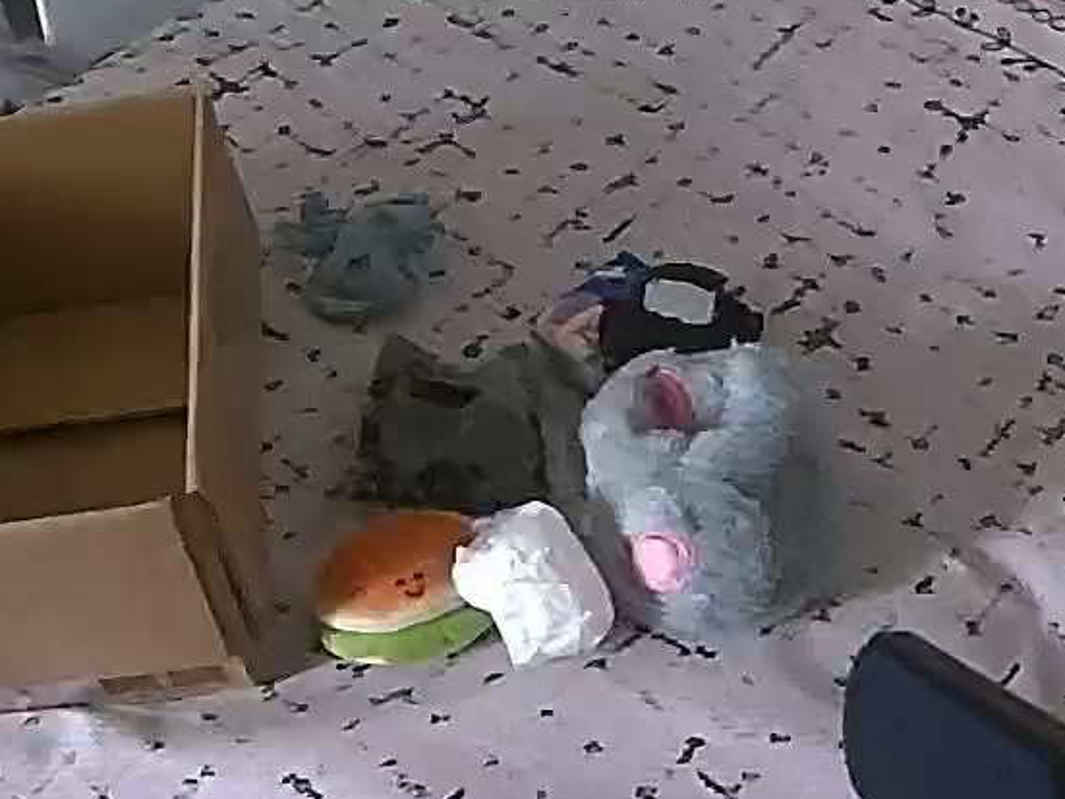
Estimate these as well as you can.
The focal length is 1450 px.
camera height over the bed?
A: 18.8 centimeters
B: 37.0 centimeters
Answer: B
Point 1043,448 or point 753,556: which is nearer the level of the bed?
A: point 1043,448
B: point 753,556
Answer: A
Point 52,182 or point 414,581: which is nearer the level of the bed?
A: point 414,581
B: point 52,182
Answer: A
